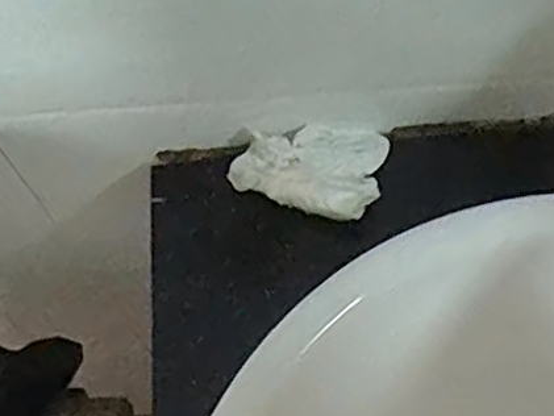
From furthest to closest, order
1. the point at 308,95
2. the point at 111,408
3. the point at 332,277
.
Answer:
the point at 111,408 → the point at 308,95 → the point at 332,277

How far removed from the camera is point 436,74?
0.478 m

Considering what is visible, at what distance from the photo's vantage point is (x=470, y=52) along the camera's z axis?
461mm

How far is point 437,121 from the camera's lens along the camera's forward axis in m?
0.525

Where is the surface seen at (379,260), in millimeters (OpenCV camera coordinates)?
(57, 29, 432)

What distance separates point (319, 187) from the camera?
505mm

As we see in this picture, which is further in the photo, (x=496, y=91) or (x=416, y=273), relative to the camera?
(x=496, y=91)

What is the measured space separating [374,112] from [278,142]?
0.219 feet

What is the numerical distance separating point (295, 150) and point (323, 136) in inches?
1.02

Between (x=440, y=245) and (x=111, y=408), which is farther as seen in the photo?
(x=111, y=408)

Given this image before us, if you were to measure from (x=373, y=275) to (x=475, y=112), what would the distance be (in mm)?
155

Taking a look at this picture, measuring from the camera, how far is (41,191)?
0.580 m

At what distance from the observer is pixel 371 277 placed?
43.1 cm

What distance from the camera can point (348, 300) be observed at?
1.409ft

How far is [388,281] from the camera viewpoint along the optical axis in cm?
43.2

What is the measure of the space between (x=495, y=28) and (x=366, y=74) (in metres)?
0.081

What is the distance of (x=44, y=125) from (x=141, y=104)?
0.216 feet

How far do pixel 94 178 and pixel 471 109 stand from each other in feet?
0.888

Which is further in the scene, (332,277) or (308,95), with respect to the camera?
(308,95)

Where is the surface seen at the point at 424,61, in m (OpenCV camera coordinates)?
(0.090, -0.089, 0.472)

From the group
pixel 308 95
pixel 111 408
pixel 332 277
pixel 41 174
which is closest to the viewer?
pixel 332 277

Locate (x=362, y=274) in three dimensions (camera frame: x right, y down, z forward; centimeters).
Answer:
(4.8, 3.7, 43.1)

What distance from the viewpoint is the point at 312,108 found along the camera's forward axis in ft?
1.651
